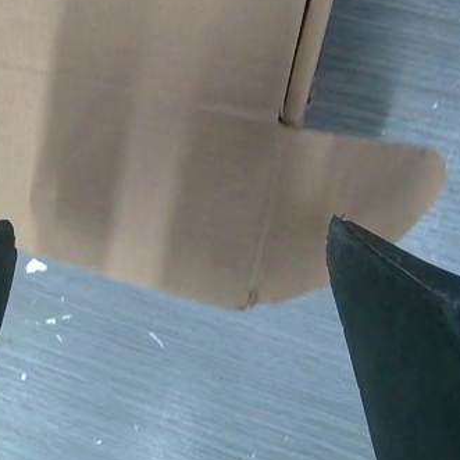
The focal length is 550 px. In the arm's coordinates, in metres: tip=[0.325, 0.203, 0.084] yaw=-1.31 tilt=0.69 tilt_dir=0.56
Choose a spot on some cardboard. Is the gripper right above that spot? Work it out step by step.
Cardboard: at (34, 24)
Where the gripper would land: (165, 228)
Offset right in the image ≈ -0.041 m
Offset up in the image ≈ 0.055 m
Image right, in the arm's axes = (cos(yaw), sin(yaw)) = (cos(-1.31), sin(-1.31)) = (0.258, -0.966)
Image up, in the arm's axes = (-sin(yaw), cos(yaw)) = (0.966, 0.258)
Move = offset right × image right + offset up × image up = -0.041 × (0.258, -0.966) + 0.055 × (0.966, 0.258) = (0.043, 0.054) m
New position = tip + move = (0.325, 0.203) + (0.043, 0.054) = (0.368, 0.257) m
Length of the move = √(0.043² + 0.054²) = 0.069 m
Lined up (within 0.02 m)? 0.069 ≥ 0.02, so no
